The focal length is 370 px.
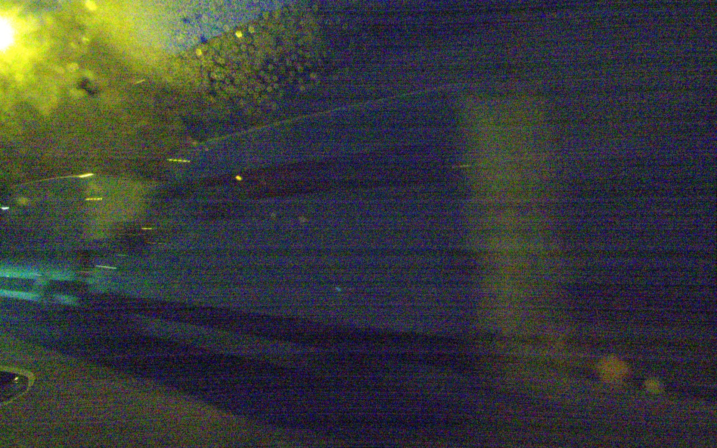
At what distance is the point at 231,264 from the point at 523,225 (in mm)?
2644

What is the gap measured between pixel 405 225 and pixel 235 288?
1850 mm

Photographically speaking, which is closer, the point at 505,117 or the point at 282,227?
the point at 505,117

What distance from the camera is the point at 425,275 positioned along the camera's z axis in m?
2.56

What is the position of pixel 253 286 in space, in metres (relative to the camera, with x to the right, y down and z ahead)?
(-0.99, 0.50, 3.43)

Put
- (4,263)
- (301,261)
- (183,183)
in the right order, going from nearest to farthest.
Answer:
(301,261) < (183,183) < (4,263)

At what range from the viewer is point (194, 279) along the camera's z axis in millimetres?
3916

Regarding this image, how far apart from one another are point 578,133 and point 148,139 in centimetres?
1362

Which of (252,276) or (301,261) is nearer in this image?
(301,261)

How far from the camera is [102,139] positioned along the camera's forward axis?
40.1 ft

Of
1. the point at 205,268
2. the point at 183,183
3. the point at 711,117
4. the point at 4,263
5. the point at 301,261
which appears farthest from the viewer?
the point at 4,263

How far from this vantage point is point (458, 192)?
8.31 feet

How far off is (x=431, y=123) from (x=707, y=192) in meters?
6.95

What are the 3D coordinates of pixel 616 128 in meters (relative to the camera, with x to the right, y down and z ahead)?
(5.15, -1.96, 7.32)

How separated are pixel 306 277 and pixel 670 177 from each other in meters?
7.46

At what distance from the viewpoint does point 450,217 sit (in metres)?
2.55

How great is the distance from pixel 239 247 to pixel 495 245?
2.38 metres

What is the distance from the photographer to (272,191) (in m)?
3.46

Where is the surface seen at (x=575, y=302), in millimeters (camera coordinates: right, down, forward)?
(4108, 1317, 6953)

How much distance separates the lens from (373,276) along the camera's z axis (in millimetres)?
2781

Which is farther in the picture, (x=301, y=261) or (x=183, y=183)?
(x=183, y=183)

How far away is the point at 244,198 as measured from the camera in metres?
3.65

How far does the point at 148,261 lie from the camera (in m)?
4.41
